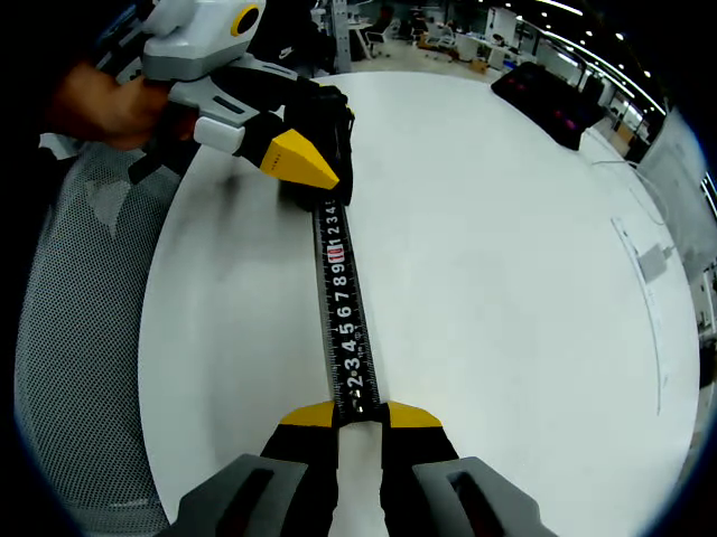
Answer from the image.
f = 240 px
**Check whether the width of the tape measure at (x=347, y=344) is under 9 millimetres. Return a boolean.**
False

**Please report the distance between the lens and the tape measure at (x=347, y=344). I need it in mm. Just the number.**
122

